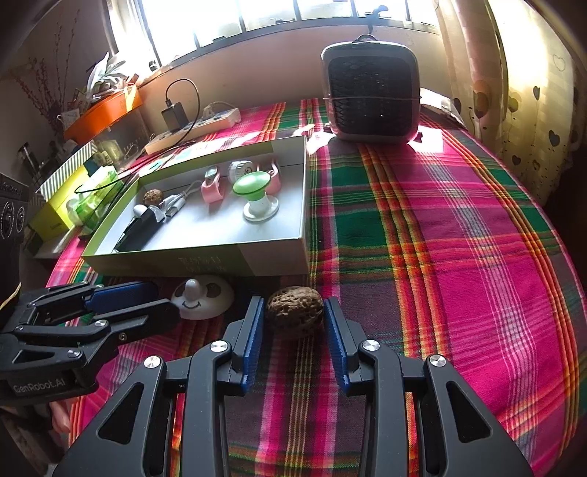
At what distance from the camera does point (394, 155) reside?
0.229 meters

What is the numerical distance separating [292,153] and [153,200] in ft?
0.568

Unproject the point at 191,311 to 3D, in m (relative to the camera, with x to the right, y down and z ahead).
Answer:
(-0.061, 0.039, 0.124)

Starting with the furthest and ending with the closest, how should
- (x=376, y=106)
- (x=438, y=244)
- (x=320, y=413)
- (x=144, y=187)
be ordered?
(x=144, y=187) → (x=376, y=106) → (x=438, y=244) → (x=320, y=413)

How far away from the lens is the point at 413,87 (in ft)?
0.574

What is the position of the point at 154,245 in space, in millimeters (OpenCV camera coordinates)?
(-141, -1, 203)

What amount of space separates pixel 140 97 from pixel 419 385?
2.664 ft

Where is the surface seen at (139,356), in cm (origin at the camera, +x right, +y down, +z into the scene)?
(-11.4, 8.3, 12.7)

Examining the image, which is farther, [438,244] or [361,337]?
[438,244]

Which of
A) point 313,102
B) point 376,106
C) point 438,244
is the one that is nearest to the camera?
point 438,244

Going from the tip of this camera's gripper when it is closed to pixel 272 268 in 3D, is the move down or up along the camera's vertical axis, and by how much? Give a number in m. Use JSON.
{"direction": "up", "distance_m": 0.023}

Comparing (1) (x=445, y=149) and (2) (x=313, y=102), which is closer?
(1) (x=445, y=149)

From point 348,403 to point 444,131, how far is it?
383 mm

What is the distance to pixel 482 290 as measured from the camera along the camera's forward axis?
0.111 metres

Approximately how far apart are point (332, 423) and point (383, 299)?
0.256ft

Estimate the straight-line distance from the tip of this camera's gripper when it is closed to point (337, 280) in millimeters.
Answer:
35

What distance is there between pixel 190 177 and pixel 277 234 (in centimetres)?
16.2

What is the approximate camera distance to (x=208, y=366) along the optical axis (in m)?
0.067

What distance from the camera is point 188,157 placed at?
339mm

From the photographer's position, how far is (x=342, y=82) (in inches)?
7.90

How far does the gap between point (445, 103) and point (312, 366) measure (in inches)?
17.83

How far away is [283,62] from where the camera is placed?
0.423m

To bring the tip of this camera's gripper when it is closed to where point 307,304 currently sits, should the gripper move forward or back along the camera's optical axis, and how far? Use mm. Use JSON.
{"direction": "back", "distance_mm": 19}

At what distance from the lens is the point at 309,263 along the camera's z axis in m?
0.155

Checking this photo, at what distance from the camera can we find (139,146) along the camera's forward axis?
0.532 metres

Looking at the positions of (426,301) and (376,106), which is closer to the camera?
(426,301)

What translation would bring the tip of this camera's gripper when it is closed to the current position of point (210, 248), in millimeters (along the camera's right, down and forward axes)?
(-51, -35, 3)
